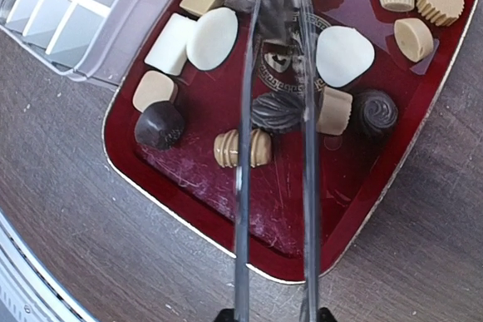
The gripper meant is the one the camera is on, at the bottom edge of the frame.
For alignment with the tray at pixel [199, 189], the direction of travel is left.
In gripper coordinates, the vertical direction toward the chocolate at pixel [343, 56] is up.
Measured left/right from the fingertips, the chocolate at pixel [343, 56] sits 37 millimetres right.
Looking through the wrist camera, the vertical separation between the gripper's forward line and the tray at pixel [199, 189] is 7 millimetres up.
